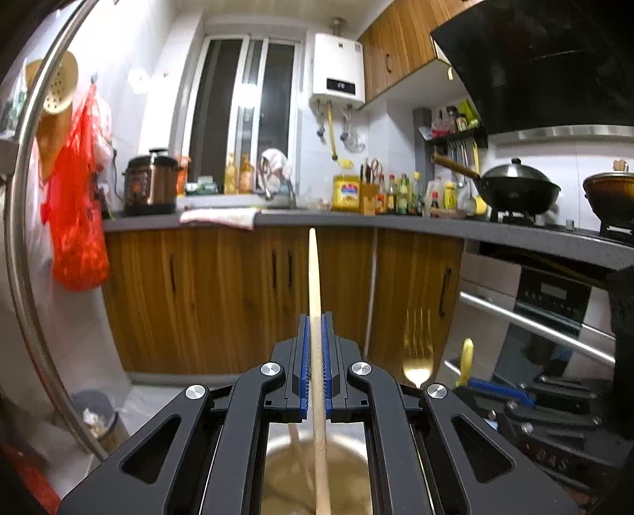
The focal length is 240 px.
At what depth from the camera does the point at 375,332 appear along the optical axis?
106.5 centimetres

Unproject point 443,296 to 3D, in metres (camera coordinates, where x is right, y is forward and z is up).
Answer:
(0.378, 0.659, -0.104)

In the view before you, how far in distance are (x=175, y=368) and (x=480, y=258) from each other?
1217 millimetres

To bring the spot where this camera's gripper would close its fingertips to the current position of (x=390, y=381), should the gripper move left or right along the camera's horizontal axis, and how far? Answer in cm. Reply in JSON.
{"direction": "right", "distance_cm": 2.4}

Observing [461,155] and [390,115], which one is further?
[390,115]

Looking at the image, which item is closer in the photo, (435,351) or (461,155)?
(435,351)

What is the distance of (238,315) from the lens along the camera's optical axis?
0.931 m

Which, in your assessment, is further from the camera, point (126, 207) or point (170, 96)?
point (170, 96)

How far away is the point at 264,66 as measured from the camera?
135.3 centimetres

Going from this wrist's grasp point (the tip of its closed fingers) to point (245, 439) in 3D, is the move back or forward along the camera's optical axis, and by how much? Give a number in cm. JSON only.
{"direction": "back", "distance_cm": 8.1}

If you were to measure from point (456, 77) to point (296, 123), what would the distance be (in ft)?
3.554

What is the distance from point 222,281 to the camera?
0.887 metres

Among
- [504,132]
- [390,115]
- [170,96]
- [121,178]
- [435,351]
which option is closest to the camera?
[435,351]

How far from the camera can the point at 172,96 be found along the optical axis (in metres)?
0.990

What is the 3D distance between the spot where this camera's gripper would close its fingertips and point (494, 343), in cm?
58.2

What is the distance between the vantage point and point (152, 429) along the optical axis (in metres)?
0.044

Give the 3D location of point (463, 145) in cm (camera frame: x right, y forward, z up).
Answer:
(78.0, 102.4, 62.0)

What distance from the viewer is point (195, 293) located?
0.861 m

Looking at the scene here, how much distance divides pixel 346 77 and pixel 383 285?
130.8 cm

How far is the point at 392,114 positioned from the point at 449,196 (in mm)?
627

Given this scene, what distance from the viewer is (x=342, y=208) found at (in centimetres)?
137.0

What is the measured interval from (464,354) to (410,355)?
77.4 cm

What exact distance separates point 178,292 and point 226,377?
0.447 m

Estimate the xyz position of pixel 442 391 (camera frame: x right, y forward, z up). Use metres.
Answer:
(0.041, 0.064, -0.042)

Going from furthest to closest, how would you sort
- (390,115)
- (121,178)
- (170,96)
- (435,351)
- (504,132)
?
1. (390,115)
2. (170,96)
3. (121,178)
4. (504,132)
5. (435,351)

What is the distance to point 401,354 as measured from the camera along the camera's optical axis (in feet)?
2.824

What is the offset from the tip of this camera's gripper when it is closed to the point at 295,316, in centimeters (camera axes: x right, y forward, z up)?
(-9.4, 87.6, -19.3)
